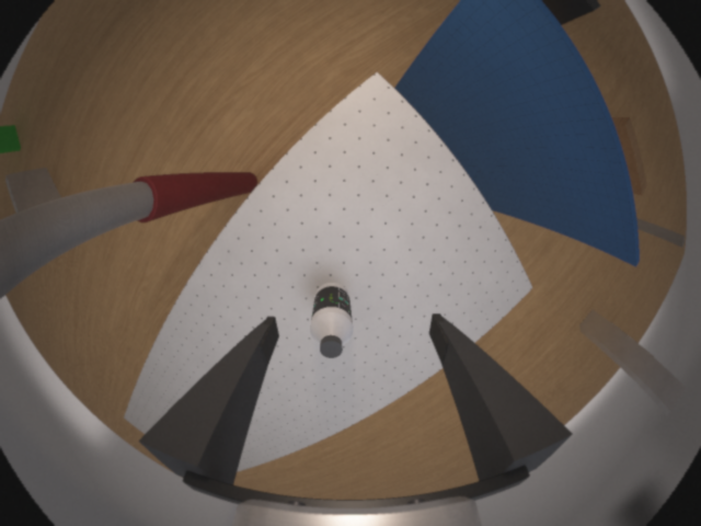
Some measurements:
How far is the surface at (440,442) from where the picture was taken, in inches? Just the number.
67.0

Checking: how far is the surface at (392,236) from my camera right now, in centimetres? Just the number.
40.6

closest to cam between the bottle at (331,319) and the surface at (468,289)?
bottle at (331,319)

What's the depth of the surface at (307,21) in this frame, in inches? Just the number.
26.7

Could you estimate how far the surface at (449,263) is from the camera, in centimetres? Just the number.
42.9

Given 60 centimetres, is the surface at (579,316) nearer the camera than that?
no

